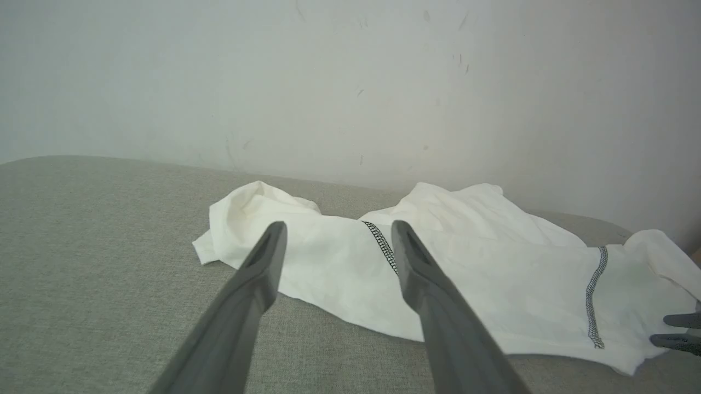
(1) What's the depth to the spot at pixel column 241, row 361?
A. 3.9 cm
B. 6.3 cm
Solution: B. 6.3 cm
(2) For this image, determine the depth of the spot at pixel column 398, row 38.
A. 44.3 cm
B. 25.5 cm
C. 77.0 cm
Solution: A. 44.3 cm
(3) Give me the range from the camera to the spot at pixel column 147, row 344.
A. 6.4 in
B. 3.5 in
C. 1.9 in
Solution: A. 6.4 in
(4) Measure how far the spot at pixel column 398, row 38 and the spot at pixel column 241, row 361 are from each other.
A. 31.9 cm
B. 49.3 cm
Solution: B. 49.3 cm
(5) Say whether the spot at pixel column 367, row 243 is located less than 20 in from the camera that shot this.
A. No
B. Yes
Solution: B. Yes
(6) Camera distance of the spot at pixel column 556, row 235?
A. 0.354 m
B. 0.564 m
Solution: A. 0.354 m
